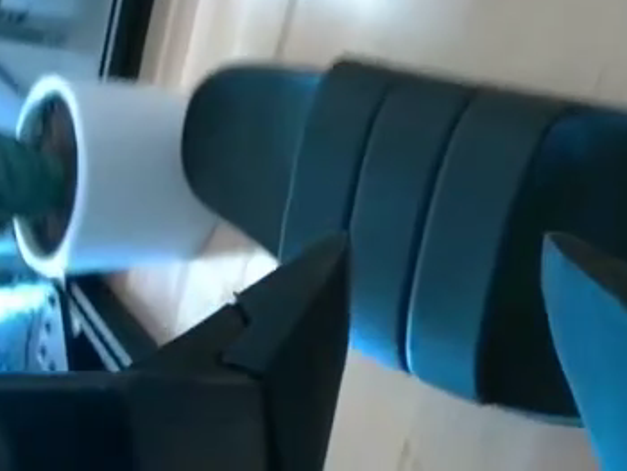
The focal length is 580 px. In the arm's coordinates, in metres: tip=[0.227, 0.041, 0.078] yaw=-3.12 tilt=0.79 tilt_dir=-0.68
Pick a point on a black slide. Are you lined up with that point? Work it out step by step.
Black slide: at (445, 167)
Where the gripper would land, going straight down: (595, 245)
Offset right in the image ~ -0.021 m
Offset up in the image ~ 0.020 m
Image right, in the arm's axes = (cos(yaw), sin(yaw)) = (cos(-3.12), sin(-3.12)) = (-1.000, -0.022)
Image up, in the arm's axes = (-sin(yaw), cos(yaw)) = (0.022, -1.000)
Move = offset right * image right + offset up * image up = -0.021 * (-1.000, -0.022) + 0.020 * (0.022, -1.000) = (0.021, -0.020) m
Target = tip + move = (0.227, 0.041) + (0.021, -0.020) = (0.248, 0.021) m
Length of the move = sqrt(0.021**2 + (-0.020)**2) = 0.029 m
Lined up (within 0.02 m)? 0.029 >= 0.02, so no
